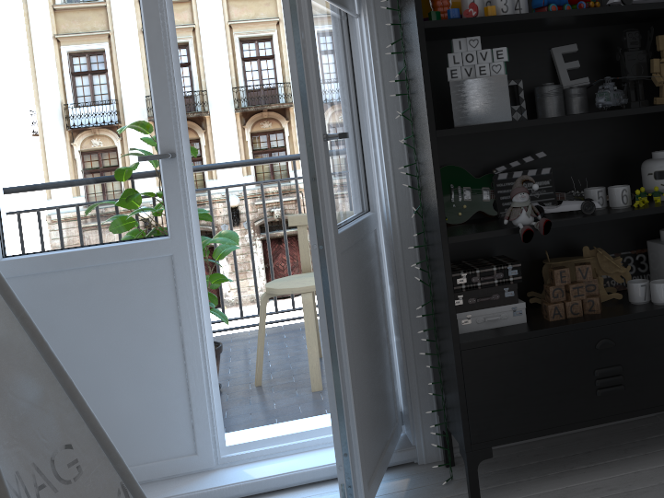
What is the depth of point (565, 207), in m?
2.465
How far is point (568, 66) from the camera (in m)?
2.673
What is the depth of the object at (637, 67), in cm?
263.7
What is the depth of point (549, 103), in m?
2.591
